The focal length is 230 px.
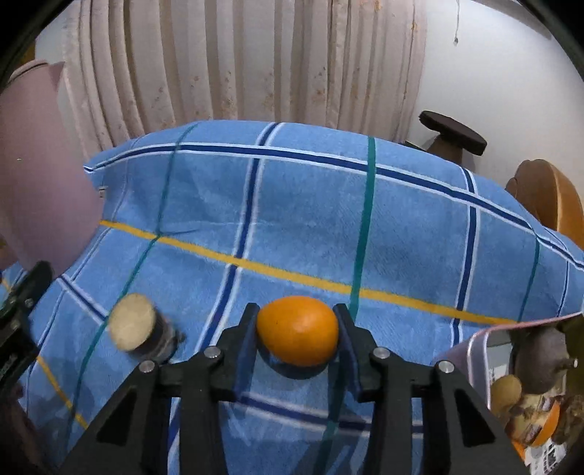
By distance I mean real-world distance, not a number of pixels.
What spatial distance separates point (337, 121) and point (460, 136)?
0.969 m

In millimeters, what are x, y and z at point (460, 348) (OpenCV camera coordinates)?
(84, 48, 82)

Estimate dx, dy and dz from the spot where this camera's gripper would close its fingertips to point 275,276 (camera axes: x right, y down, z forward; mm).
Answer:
(-13, -21, 8)

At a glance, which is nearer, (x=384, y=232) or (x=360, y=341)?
(x=360, y=341)

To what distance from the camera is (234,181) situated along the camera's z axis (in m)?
0.147

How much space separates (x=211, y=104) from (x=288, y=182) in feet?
2.586

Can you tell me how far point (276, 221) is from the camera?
14.5 cm

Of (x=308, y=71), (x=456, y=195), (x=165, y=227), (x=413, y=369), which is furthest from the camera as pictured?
(x=308, y=71)

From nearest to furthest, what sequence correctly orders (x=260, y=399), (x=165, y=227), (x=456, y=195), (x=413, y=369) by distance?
1. (x=413, y=369)
2. (x=260, y=399)
3. (x=456, y=195)
4. (x=165, y=227)

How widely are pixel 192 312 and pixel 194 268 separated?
31 mm

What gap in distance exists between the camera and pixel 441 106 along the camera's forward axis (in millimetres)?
1463

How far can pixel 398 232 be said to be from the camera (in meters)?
0.128

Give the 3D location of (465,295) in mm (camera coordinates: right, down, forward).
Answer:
(117, 29, 118)

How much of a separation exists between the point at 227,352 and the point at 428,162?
16.7cm

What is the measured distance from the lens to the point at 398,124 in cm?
165.7

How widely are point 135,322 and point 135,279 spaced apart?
60 millimetres

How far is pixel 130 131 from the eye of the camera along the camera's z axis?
515mm

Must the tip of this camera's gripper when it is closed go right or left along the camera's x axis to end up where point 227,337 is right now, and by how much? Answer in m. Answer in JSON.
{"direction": "left", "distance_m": 0.029}

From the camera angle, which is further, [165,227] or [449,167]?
[165,227]

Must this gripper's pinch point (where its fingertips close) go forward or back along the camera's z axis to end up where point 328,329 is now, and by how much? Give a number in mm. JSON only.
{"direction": "back", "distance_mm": 37}

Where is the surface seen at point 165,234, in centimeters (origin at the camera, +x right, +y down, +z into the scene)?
(-10.3, -1.4, 15.7)

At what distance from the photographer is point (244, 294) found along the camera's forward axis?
132 mm

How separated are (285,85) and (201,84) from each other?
16.66 inches

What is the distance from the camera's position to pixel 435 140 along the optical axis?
1.393 metres

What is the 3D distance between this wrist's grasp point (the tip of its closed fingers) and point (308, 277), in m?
0.023

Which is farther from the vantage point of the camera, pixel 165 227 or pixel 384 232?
pixel 165 227

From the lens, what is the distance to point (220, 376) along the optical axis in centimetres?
6.4
